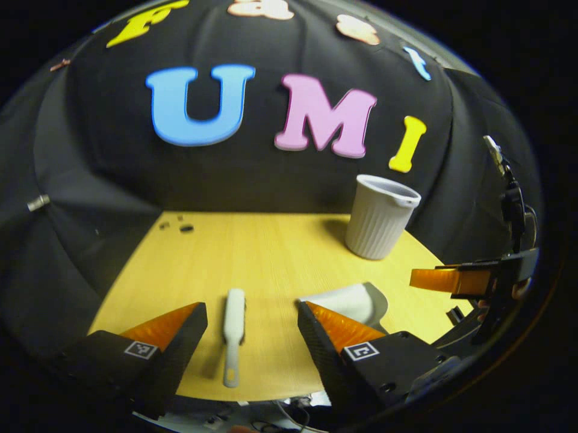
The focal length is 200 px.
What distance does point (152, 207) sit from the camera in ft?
2.01

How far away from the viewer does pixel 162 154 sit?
507 mm

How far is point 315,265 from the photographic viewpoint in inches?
20.45

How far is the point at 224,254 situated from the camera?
1.680 feet

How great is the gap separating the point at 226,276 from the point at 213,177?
39.5 centimetres

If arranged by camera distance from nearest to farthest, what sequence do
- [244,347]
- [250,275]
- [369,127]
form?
[244,347] → [250,275] → [369,127]

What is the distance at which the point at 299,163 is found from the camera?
0.67 meters

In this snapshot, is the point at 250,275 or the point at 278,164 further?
the point at 278,164

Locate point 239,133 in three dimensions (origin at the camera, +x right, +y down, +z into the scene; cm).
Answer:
(-14.4, -30.3, 54.5)

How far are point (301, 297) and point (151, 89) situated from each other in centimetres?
78.3

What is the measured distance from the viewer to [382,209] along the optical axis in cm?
48.1

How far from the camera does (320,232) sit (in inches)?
27.50

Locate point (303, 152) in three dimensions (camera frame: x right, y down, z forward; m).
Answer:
(0.057, -0.252, 0.641)

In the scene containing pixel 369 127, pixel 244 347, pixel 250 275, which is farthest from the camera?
pixel 369 127

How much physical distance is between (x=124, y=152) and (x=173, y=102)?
0.863ft

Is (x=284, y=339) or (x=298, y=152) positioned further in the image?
(x=298, y=152)

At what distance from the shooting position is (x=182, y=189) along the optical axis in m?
0.62

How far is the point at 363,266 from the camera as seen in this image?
532mm

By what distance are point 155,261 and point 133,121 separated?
1.704 ft

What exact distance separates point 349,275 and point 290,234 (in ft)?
0.86

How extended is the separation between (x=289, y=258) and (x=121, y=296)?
463 millimetres

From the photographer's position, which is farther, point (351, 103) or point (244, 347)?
point (351, 103)

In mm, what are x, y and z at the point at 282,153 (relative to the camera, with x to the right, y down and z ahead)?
(-17, -243, 627)
